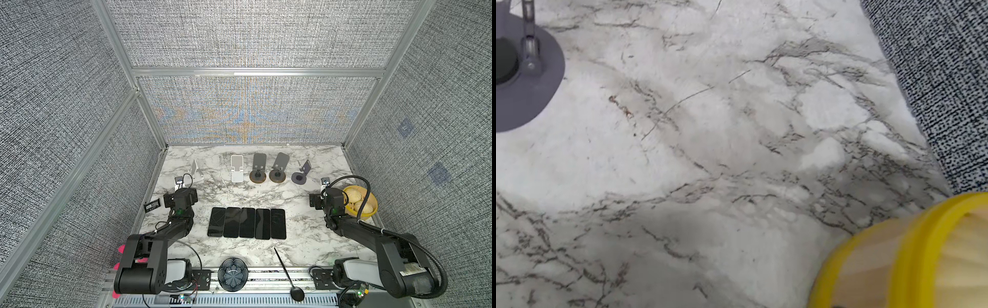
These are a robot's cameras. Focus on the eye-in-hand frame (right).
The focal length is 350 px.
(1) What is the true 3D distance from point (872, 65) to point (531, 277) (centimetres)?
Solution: about 29.7 centimetres
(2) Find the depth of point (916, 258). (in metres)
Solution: about 0.163 metres
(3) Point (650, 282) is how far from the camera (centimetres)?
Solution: about 16.9 centimetres
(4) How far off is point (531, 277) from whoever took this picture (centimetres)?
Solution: about 14.3 centimetres
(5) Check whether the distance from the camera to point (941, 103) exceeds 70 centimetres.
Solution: no
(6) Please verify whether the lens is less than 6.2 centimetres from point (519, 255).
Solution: no
